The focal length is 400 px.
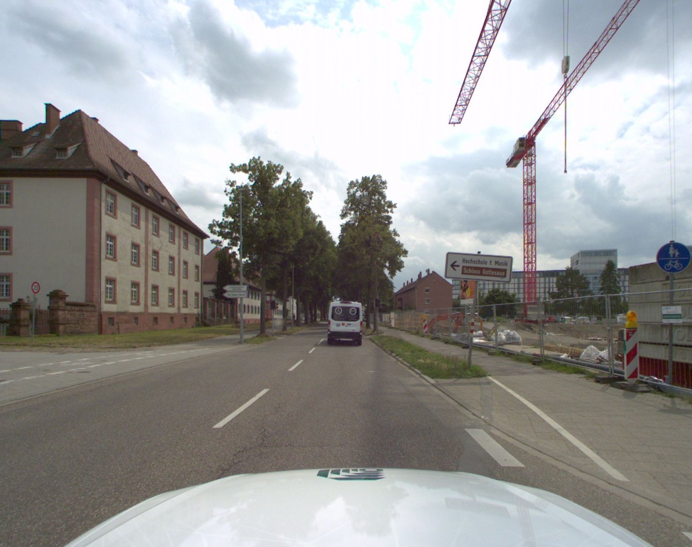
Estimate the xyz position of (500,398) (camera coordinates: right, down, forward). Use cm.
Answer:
(294, 236, 751)

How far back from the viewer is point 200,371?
11.1 metres

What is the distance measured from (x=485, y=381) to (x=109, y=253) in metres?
31.0

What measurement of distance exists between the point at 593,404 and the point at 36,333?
92.2 ft

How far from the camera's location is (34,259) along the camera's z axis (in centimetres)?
2895

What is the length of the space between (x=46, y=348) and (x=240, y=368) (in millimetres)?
13190

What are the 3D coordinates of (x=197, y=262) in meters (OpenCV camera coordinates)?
(-18.38, -1.22, 50.33)

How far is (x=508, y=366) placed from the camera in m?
12.2

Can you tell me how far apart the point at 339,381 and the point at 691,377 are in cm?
948

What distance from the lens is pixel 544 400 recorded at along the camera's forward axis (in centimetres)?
724

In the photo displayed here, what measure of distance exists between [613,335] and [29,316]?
28.4 metres

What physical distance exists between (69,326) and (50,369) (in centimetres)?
1707

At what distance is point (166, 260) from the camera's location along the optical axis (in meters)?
41.3

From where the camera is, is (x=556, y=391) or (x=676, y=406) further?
(x=556, y=391)

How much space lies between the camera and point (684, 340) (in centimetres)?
948

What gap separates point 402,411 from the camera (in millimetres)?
6499

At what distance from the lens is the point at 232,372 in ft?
36.1

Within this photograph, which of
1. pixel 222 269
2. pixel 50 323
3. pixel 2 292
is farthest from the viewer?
pixel 222 269

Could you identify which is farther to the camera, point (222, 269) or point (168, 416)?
point (222, 269)

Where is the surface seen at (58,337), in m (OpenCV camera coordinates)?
(-17.71, 3.93, 24.49)

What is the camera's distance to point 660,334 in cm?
1018

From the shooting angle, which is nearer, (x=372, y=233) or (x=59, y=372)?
(x=59, y=372)

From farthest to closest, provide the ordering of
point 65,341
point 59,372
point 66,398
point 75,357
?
point 65,341
point 75,357
point 59,372
point 66,398
